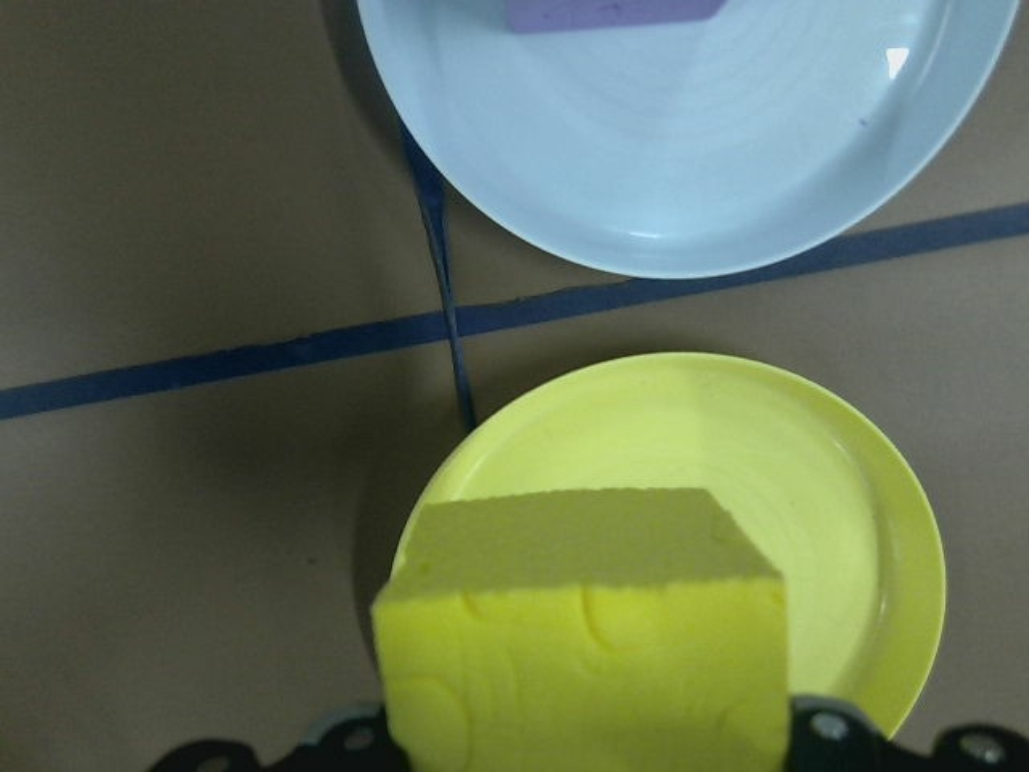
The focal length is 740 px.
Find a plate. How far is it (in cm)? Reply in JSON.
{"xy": [716, 145], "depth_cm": 23.4}
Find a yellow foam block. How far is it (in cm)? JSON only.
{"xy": [566, 631], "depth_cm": 10.9}
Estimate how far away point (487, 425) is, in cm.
24.6
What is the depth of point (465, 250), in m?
0.24
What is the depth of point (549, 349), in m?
0.25
